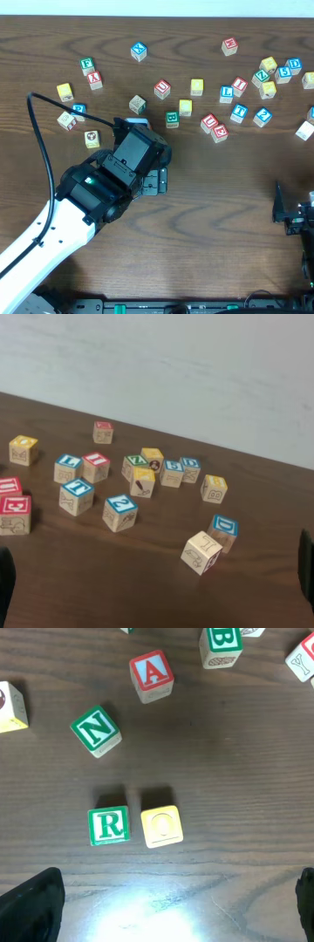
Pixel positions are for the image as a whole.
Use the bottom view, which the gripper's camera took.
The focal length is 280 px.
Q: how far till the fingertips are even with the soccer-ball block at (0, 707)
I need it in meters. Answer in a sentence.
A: The axial distance from the jaws to the soccer-ball block at (0, 707) is 0.153 m.
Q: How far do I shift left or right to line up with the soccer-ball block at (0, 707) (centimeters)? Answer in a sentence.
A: The lateral shift required before the jaws line up with the soccer-ball block at (0, 707) is 13.9 cm to the left.
